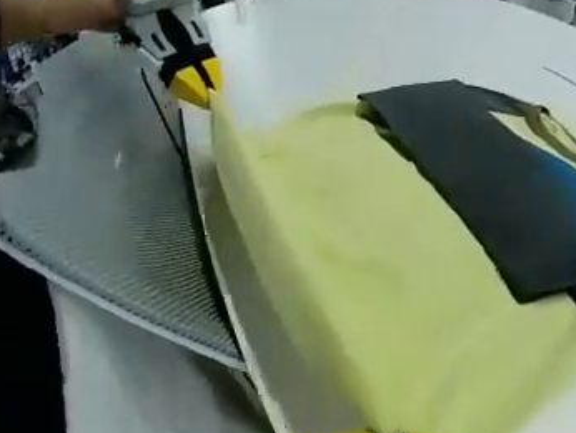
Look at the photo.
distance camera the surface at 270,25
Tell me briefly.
Approximately 81.6 cm.
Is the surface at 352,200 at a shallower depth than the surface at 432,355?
no
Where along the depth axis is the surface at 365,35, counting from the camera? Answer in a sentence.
The surface at 365,35 sits about 61.3 cm away.
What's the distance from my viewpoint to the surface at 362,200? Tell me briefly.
About 26.2 cm.
